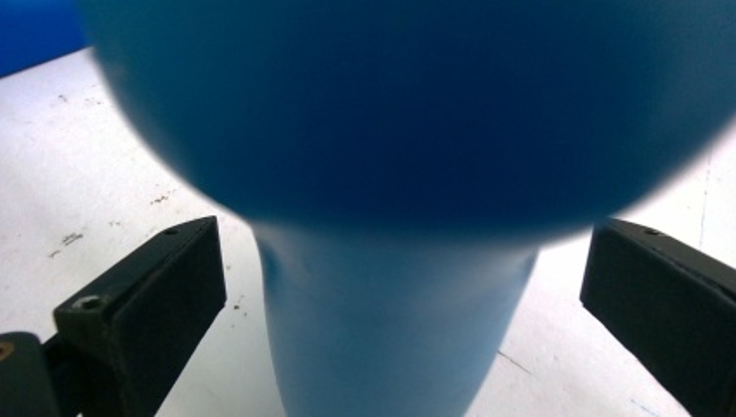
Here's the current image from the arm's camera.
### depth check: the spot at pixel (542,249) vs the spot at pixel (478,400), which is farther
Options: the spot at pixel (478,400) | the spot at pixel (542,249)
the spot at pixel (542,249)

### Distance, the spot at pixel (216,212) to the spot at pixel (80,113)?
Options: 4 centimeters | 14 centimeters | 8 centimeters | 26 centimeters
14 centimeters

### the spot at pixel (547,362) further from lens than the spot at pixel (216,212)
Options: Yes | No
No

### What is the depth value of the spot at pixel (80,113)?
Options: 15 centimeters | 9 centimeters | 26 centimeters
26 centimeters

